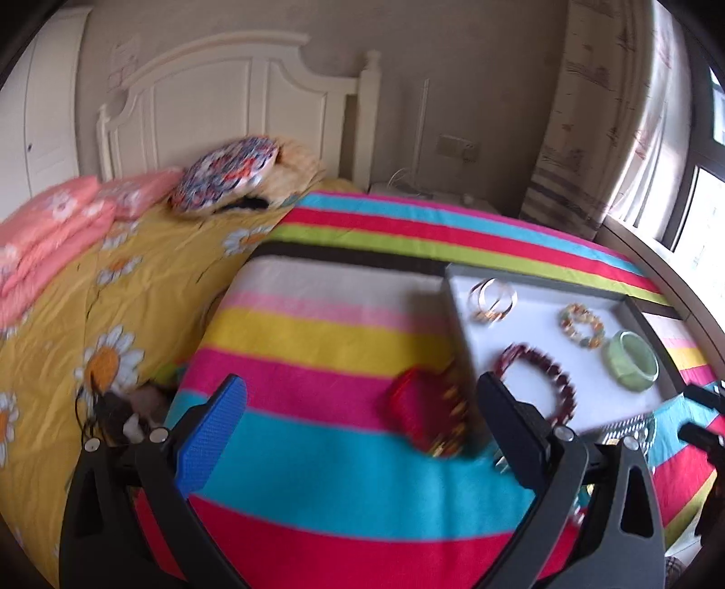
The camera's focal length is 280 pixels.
How far away from the viewer does the white tray at <458, 317> sit, in meters? Tell me briefly.

Approximately 0.201 meters.

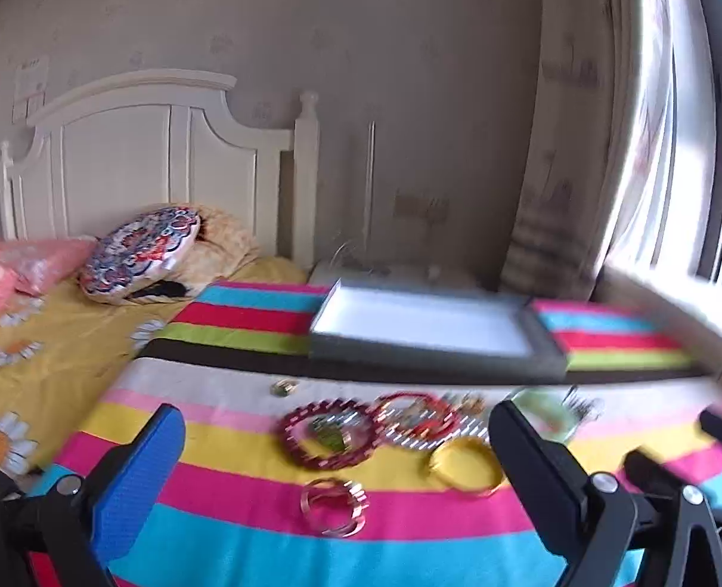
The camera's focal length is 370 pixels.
How far away from the viewer does the surface at <49, 262> sit, in meters? Tell me briefly.

Approximately 0.906 meters.

